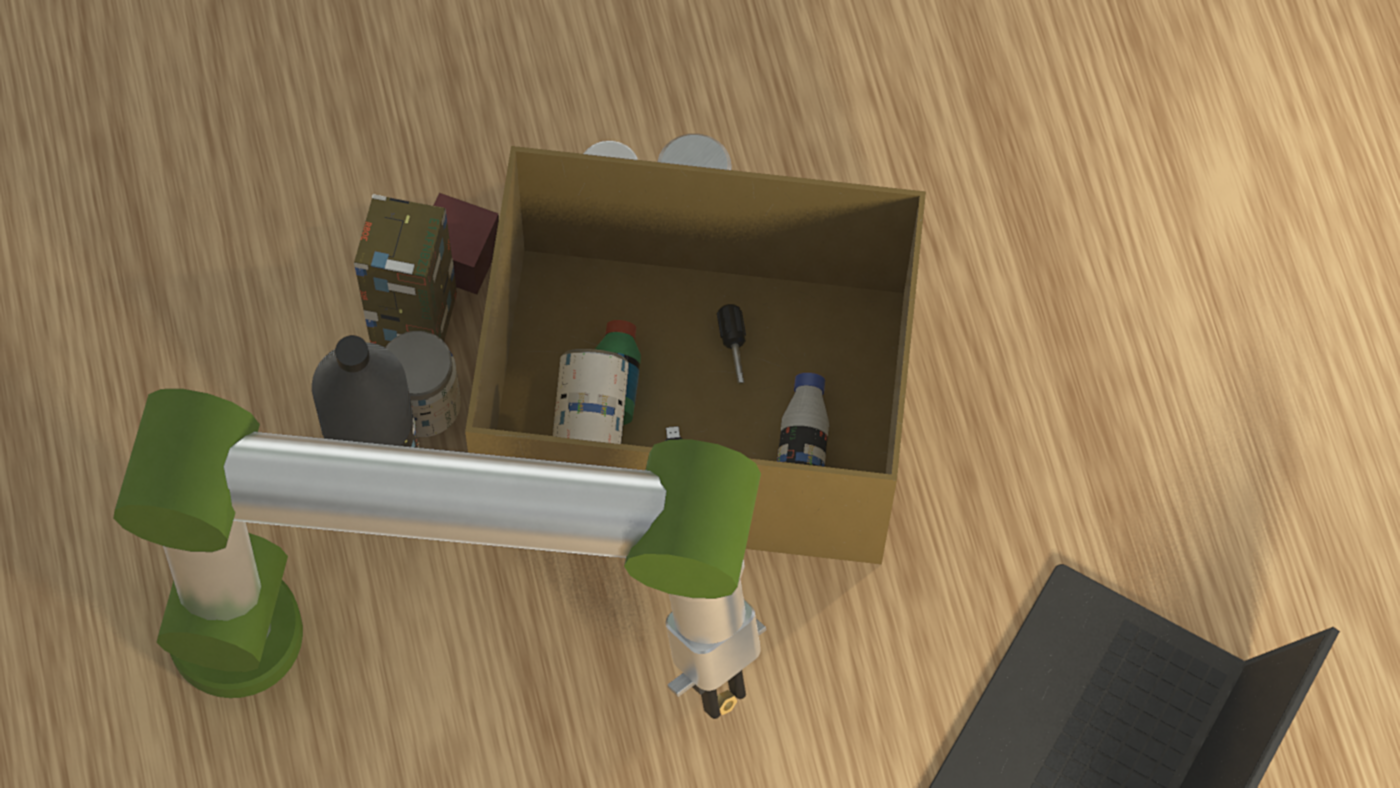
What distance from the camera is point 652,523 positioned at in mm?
2727

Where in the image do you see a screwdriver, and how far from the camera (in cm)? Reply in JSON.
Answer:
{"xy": [732, 333], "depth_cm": 320.2}

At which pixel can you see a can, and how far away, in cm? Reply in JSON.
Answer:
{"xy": [591, 395], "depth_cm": 308.1}

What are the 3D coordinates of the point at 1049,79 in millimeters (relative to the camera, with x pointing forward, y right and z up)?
(3353, 367, 330)

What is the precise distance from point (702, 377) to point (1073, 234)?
0.415 meters

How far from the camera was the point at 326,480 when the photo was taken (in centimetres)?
268.5

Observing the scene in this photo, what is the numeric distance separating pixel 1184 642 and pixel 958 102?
631 millimetres

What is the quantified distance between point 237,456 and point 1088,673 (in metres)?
0.888

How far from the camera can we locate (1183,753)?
3.047 meters

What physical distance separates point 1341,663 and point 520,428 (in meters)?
0.837

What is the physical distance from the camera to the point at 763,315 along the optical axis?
3.237m

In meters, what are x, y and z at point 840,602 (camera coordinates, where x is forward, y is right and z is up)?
(3.118, 0.137, -0.203)

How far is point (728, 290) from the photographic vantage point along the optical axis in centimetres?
324.8

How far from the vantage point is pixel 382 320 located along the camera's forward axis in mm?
3157

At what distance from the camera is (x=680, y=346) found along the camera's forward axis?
3222 millimetres

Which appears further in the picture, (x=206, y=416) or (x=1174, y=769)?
(x=1174, y=769)

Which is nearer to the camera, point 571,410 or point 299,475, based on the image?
point 299,475

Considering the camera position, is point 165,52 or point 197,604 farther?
point 165,52

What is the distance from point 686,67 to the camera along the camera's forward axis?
3354mm
